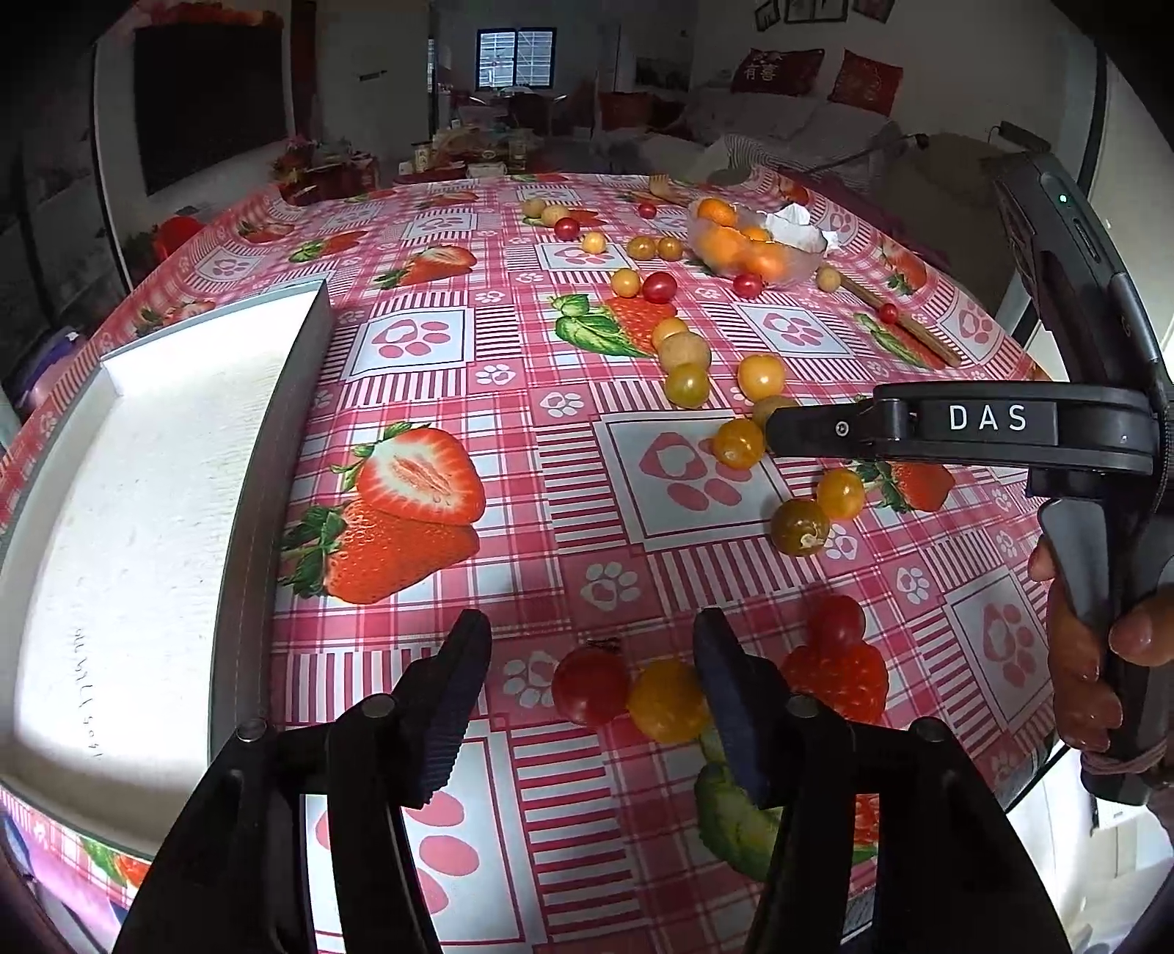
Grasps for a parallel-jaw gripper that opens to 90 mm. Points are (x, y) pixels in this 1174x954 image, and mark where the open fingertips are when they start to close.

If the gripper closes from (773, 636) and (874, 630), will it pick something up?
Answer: Yes

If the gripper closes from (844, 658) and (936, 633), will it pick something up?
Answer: No

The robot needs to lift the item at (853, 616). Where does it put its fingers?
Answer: [[792, 589], [860, 680]]

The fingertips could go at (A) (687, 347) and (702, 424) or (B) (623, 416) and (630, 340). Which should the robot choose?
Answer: A

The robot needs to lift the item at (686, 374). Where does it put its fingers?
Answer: [[632, 394], [721, 363]]

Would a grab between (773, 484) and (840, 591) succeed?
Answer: Yes

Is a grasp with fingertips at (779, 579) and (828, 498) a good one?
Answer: No

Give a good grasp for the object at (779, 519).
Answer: [[748, 503], [837, 572]]

